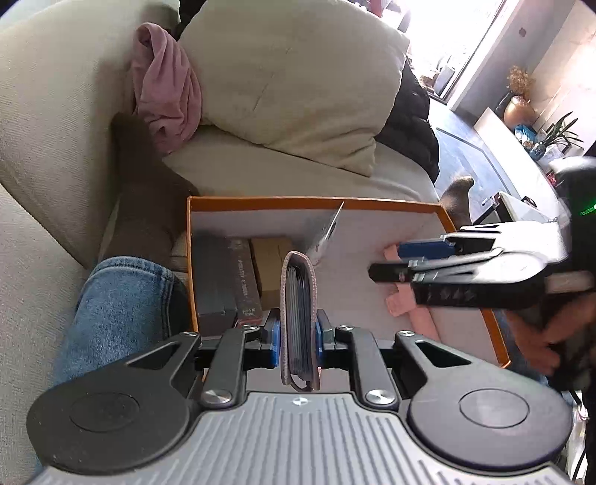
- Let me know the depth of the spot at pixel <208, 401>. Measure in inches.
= 2.3
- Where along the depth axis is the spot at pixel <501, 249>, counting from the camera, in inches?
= 6.4
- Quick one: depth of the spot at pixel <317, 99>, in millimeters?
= 393
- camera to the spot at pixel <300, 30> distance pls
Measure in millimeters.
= 362
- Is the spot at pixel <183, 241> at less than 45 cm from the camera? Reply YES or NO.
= YES.
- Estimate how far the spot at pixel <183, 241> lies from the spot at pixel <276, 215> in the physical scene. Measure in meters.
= 0.130
